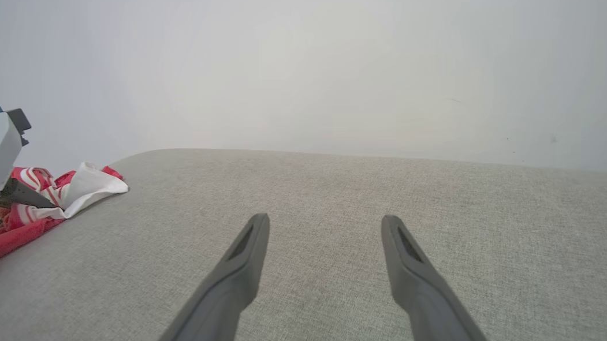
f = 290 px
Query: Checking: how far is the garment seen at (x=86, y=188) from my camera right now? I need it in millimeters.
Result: 391 mm
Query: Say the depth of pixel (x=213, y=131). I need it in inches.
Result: 28.0 in
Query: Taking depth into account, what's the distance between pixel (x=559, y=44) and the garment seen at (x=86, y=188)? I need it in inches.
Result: 26.2 in
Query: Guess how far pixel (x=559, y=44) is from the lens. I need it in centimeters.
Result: 35.9 cm
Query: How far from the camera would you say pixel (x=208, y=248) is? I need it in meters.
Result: 0.247 m
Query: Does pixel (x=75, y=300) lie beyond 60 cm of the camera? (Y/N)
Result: N
